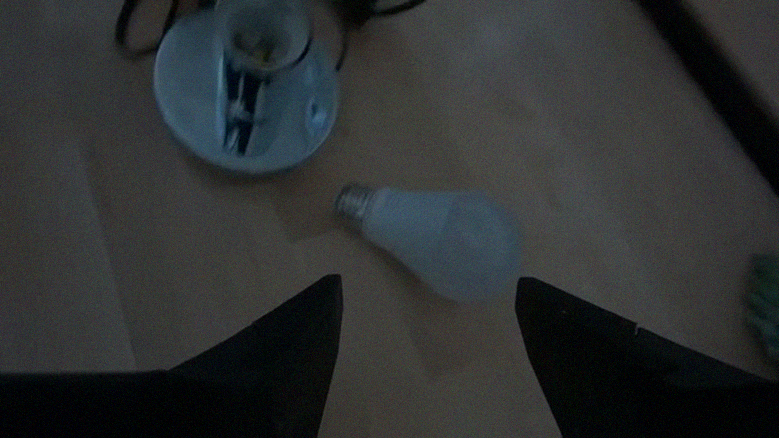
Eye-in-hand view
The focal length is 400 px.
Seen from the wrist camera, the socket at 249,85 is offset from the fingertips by 8.6 centimetres left.
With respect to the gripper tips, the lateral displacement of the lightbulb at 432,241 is 1.0 centimetres right.
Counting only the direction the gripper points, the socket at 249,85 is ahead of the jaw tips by 12.6 centimetres.
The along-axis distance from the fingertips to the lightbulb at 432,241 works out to 8.5 centimetres.
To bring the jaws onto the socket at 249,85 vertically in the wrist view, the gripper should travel 5.0 centimetres up.
